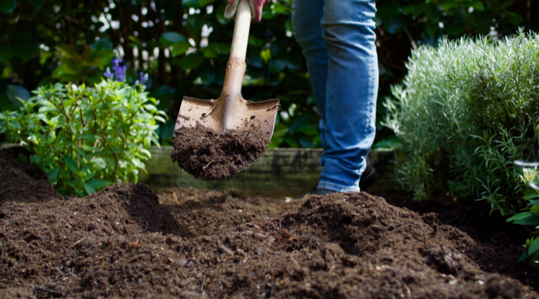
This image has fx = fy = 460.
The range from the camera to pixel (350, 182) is 1.17 m.
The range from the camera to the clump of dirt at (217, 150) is 1.05 m.
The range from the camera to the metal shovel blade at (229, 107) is 1.19 m.
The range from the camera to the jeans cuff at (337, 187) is 1.16 m.
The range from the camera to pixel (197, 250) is 0.86 m.
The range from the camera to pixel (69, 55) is 1.73 m.
